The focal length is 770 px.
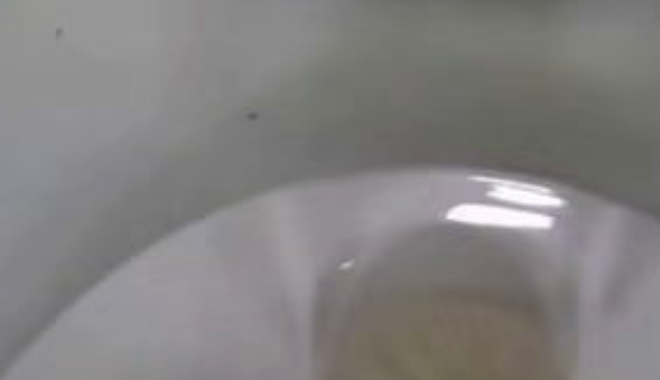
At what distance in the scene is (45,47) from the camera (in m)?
0.278

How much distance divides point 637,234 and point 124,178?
172 millimetres

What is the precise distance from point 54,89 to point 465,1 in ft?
0.476

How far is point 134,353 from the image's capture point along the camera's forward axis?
242mm

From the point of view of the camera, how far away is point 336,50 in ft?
0.911

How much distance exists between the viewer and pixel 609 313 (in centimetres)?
24.9

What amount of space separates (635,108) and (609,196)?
3.5 cm

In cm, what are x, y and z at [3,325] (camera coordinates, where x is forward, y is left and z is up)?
(26.0, 10.4, -4.4)

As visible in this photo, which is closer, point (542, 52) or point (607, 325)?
point (607, 325)

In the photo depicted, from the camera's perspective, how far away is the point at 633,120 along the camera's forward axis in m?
0.273

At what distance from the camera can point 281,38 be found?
0.278 meters

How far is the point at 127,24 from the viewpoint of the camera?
0.917 feet

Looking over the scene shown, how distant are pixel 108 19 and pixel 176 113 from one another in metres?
0.040

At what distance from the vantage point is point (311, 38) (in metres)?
0.278

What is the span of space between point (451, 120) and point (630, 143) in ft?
0.219

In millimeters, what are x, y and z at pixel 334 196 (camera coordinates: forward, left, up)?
(247, -2, -3)

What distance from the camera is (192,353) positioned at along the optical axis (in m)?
0.245

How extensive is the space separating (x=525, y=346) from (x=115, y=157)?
0.496 feet

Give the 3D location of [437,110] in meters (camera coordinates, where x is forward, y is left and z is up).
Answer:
(0.273, -0.039, 0.028)

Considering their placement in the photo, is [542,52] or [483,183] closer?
[483,183]
